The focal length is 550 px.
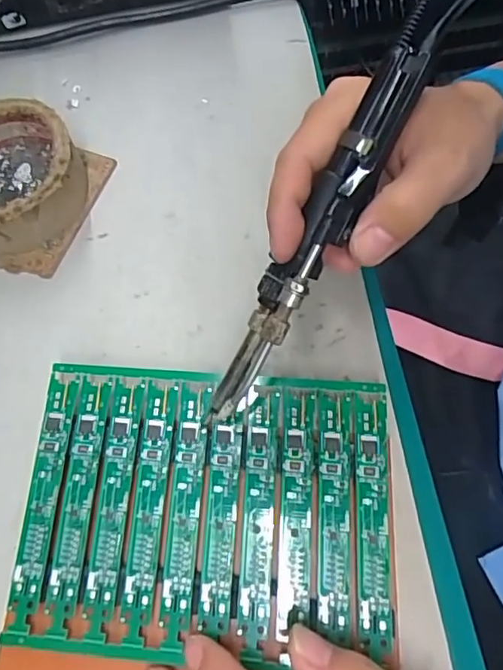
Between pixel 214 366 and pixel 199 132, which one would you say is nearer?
pixel 214 366

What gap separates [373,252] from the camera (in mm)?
232

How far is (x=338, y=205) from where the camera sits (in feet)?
0.75

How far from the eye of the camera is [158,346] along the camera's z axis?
300 millimetres

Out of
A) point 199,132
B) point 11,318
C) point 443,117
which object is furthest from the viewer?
point 199,132

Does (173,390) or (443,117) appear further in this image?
(173,390)

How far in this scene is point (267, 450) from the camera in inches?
10.62

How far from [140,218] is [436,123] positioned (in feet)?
0.57

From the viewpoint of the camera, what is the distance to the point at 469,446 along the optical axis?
1.590ft

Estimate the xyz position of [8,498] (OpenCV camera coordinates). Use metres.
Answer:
(-0.121, 0.079, 0.282)

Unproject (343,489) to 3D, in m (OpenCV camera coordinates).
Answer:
(0.041, 0.068, 0.264)

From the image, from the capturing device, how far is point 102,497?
26.8 centimetres

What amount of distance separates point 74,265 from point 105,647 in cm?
18.7

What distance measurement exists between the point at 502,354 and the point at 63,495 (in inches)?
14.31

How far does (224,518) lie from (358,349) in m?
0.11

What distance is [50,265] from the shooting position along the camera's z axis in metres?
0.31

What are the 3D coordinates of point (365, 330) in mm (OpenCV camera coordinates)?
(60, -4, 298)

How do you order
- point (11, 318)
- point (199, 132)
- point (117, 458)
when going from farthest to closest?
point (199, 132) > point (11, 318) > point (117, 458)

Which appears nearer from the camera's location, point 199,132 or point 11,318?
point 11,318

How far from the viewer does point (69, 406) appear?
278 mm

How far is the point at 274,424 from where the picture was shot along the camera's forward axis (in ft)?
0.90

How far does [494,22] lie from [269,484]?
0.67 meters

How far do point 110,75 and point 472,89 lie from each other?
23.1 centimetres
